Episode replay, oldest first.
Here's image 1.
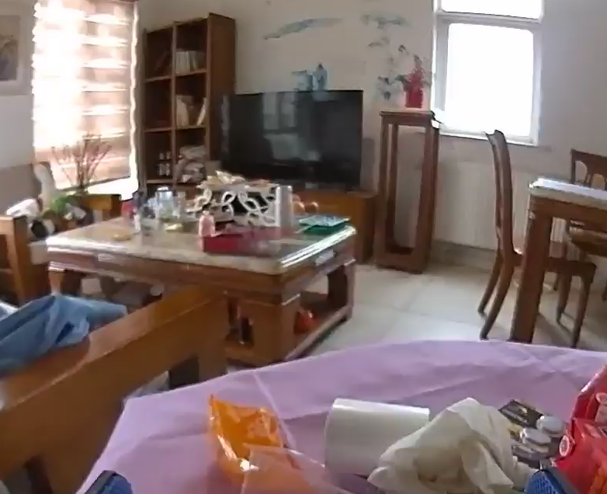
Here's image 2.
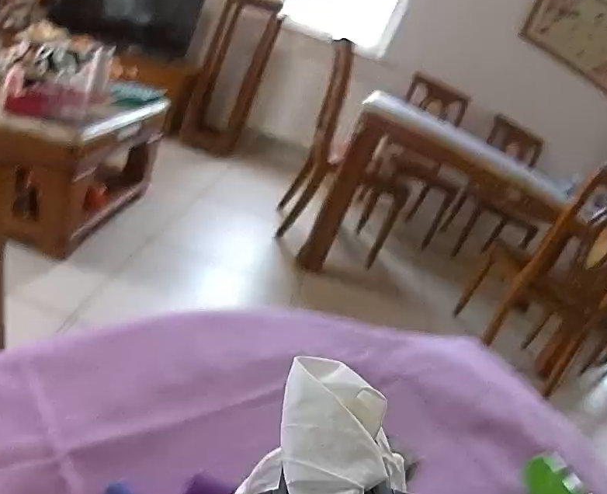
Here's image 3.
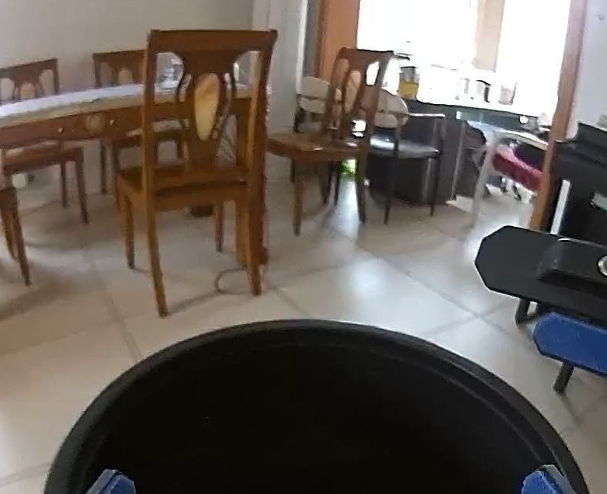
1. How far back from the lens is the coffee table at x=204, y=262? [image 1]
6.5 ft
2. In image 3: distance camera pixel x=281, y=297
6.4 ft
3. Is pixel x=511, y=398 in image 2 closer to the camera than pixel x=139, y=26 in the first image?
yes
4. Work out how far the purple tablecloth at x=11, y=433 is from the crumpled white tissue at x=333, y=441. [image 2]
0.6 ft
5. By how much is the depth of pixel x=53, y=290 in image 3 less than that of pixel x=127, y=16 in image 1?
7.4 ft
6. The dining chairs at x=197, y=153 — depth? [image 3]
5.6 ft
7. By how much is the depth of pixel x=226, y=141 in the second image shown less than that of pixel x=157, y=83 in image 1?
3.8 ft
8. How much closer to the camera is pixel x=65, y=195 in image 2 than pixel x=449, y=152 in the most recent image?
4.9 ft
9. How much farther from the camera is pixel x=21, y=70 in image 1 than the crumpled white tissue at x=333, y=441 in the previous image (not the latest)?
10.3 ft
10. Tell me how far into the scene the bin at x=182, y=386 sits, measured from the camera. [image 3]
0.9 ft
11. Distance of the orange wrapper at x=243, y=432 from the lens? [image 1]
0.7 ft
